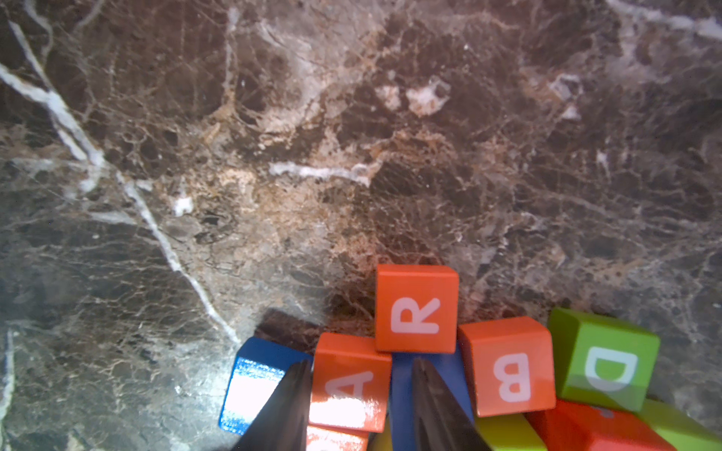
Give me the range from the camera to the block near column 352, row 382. 95 millimetres
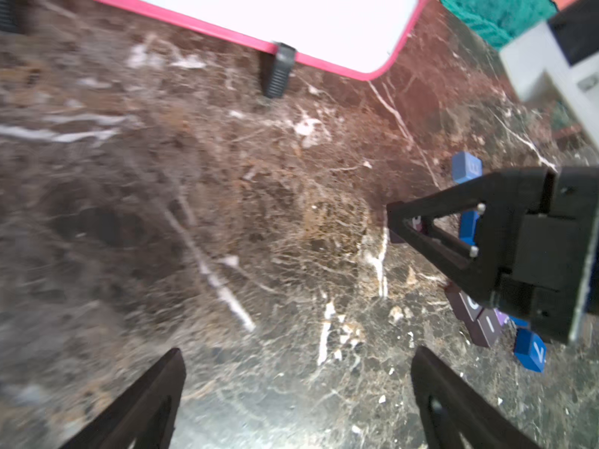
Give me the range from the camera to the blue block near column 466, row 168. 272 millimetres
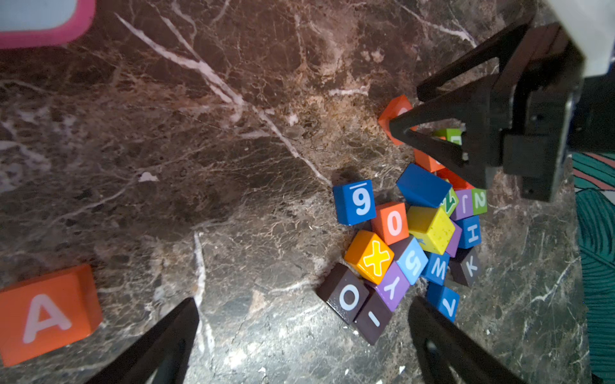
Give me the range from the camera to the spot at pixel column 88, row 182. 115 millimetres
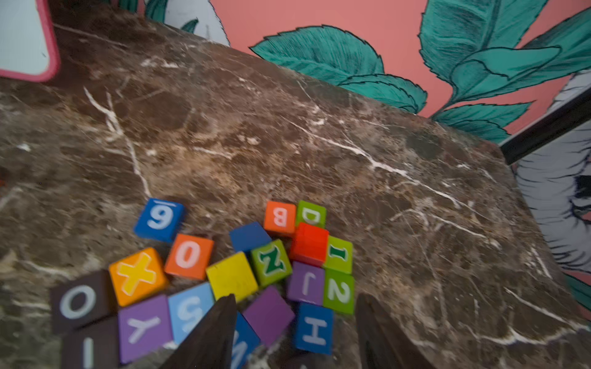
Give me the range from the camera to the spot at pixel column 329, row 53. 357 millimetres
